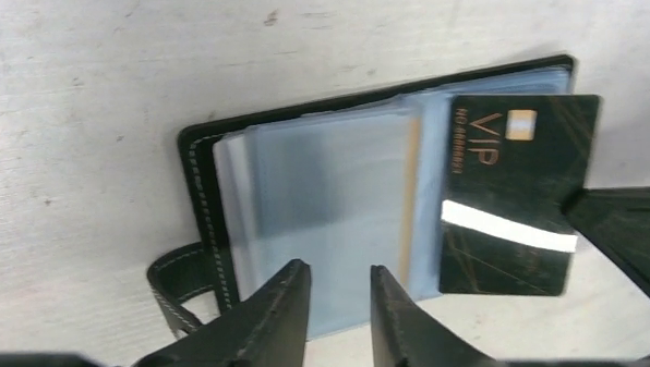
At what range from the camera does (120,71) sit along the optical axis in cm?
13.2

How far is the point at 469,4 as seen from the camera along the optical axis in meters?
0.17

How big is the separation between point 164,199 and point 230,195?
21mm

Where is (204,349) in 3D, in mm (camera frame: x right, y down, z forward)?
(-20, 28, 79)

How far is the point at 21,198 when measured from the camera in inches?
5.35

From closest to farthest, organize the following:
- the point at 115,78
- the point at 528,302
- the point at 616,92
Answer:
1. the point at 115,78
2. the point at 616,92
3. the point at 528,302

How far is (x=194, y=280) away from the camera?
16.5 centimetres

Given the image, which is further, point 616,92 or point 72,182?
point 616,92

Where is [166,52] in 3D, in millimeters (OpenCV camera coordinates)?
(-43, -35, 134)

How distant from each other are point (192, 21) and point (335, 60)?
0.147ft

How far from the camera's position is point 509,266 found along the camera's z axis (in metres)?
0.20

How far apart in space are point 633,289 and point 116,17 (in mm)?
348

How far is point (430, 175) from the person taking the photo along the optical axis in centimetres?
18.0

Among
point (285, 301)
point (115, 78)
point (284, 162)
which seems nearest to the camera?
point (285, 301)

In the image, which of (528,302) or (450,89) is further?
(528,302)

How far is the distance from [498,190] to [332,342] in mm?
101

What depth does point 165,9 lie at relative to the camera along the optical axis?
13.0 cm

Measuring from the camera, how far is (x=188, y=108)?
0.14 m

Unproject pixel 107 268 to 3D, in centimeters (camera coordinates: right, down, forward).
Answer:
(-7.0, 2.8, 15.5)

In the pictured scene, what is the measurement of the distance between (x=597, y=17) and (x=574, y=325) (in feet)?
0.68

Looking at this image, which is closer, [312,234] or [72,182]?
[72,182]

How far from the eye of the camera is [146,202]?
0.494ft
